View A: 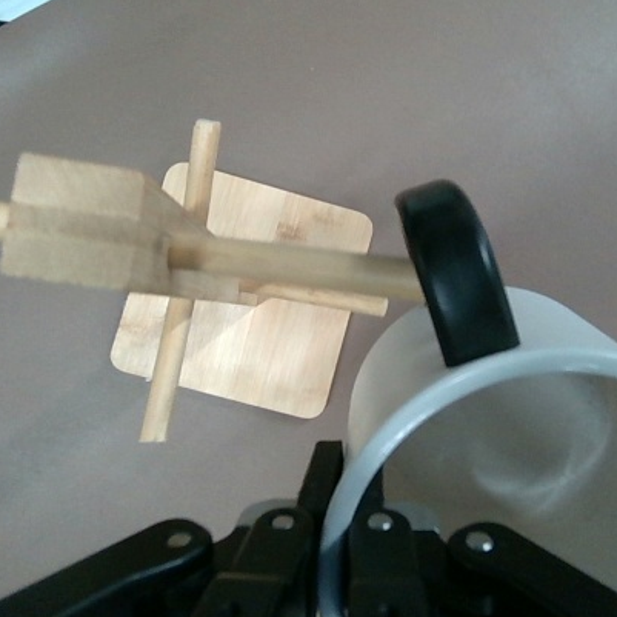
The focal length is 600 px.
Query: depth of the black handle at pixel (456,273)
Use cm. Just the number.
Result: 11.9
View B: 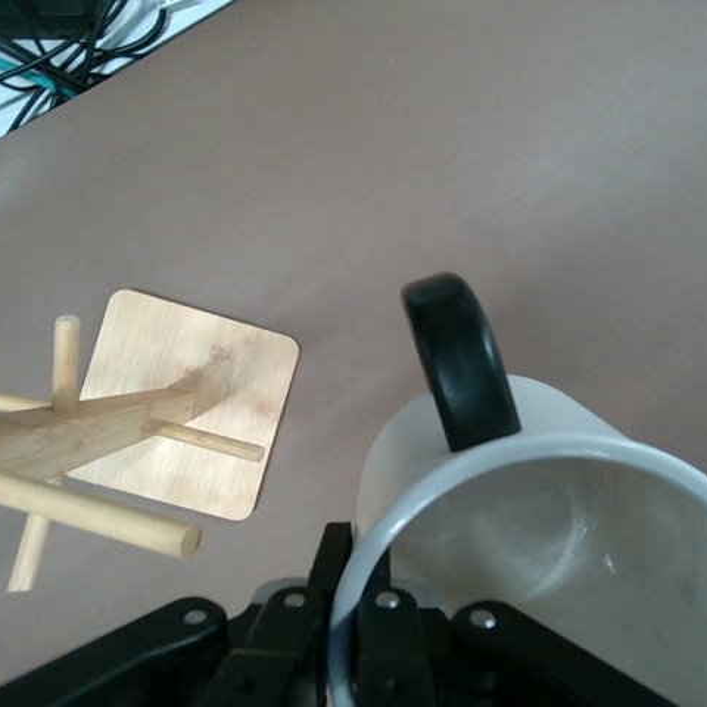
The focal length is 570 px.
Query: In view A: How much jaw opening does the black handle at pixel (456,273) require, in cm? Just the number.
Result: 1.5
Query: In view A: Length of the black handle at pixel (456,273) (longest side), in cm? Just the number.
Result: 3.9
